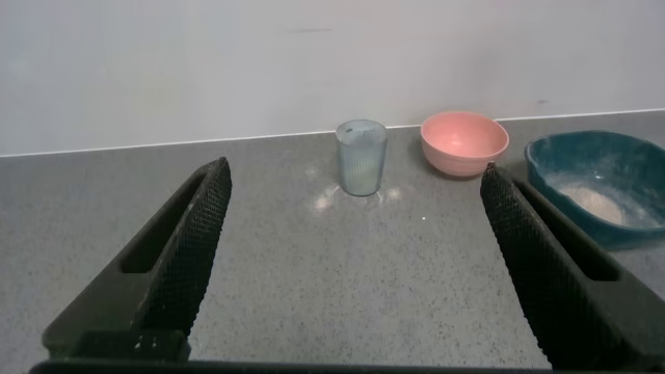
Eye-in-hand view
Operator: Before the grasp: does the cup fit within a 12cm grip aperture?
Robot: yes
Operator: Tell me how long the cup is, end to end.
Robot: 12.8cm
